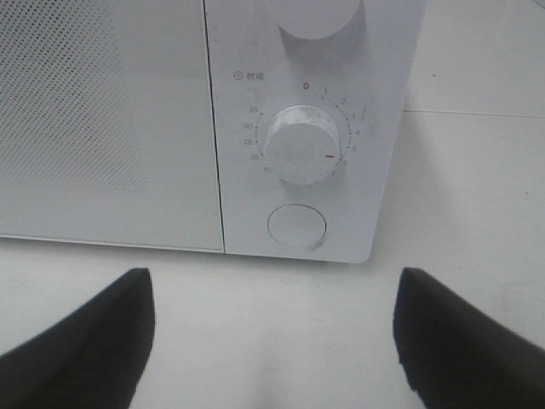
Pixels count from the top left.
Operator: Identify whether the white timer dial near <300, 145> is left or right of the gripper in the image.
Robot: It's right for the white timer dial near <300, 145>.
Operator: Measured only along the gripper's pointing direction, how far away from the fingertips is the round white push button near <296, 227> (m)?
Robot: Roughly 0.131 meters.
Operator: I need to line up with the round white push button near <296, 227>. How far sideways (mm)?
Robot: Best guess: 17 millimeters to the right.
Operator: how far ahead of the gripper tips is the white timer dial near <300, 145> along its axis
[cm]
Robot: About 9.6 centimeters.
